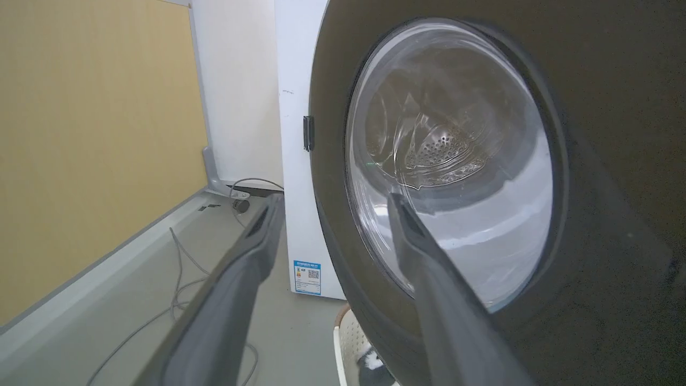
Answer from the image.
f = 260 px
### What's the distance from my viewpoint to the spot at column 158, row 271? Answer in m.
0.815 m.

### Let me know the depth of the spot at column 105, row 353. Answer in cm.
57.2 cm.

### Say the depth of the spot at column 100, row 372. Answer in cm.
53.2 cm.

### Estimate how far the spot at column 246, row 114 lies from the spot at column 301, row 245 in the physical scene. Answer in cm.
68.6 cm.

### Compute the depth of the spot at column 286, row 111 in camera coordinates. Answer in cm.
48.5 cm.

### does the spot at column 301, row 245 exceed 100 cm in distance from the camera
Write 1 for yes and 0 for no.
0

